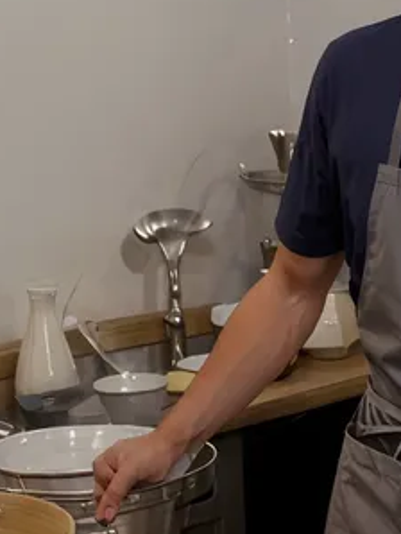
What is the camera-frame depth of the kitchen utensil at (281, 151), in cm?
278.3
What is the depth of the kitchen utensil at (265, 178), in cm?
279.9
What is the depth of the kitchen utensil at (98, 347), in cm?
245.7
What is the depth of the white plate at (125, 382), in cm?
221.3
